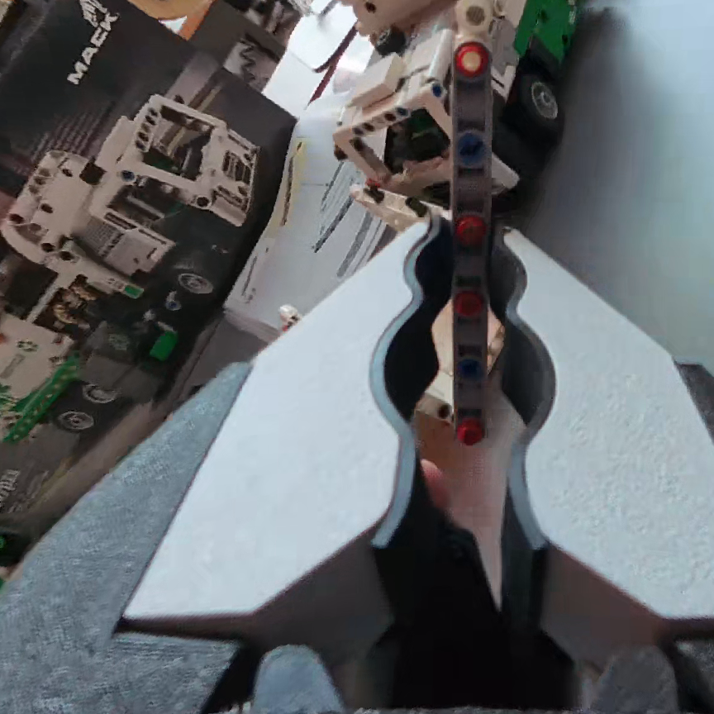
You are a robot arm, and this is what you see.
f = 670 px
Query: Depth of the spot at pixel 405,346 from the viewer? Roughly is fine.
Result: Approximately 10 cm.
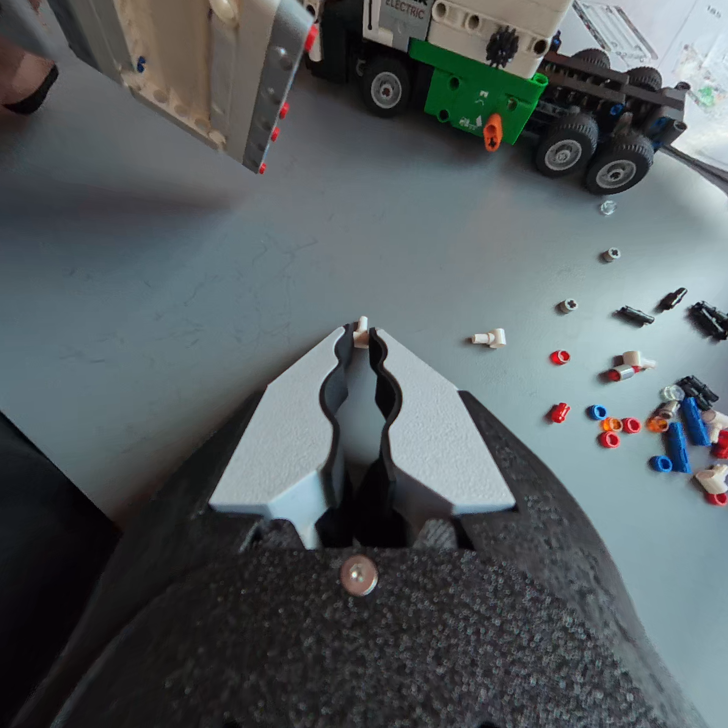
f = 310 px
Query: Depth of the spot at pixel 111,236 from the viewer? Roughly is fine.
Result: Approximately 16 cm.
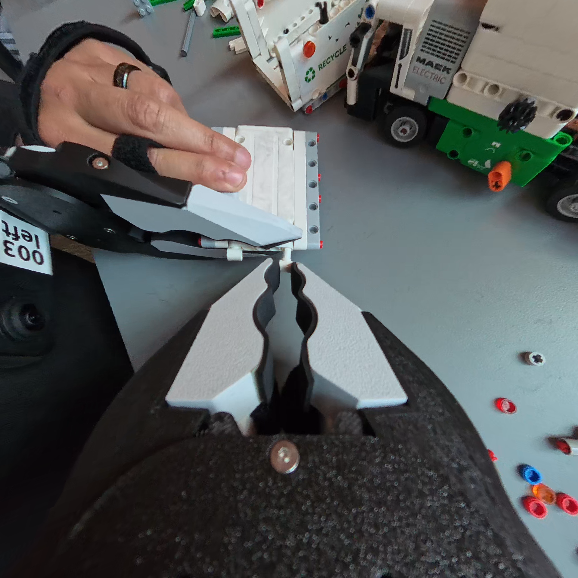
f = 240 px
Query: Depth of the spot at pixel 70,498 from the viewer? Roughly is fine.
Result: Approximately 5 cm.
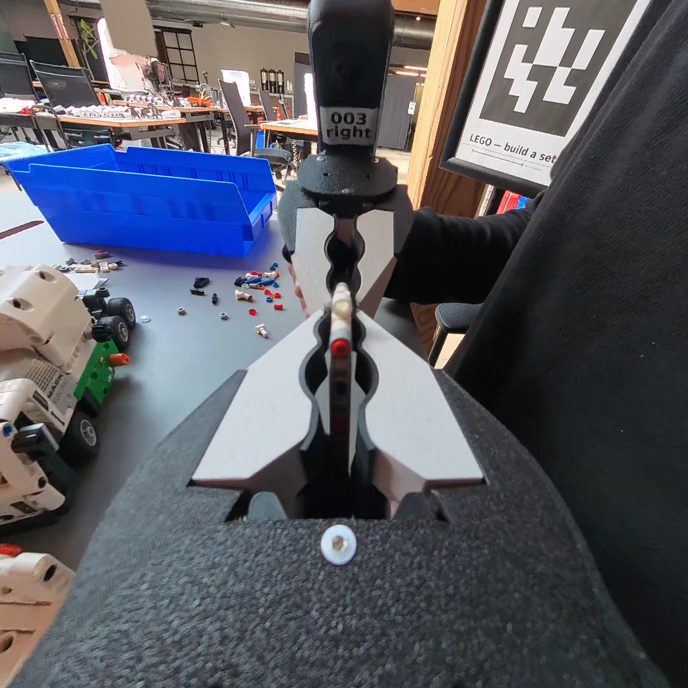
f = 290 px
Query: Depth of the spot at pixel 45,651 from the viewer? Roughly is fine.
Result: Approximately 4 cm.
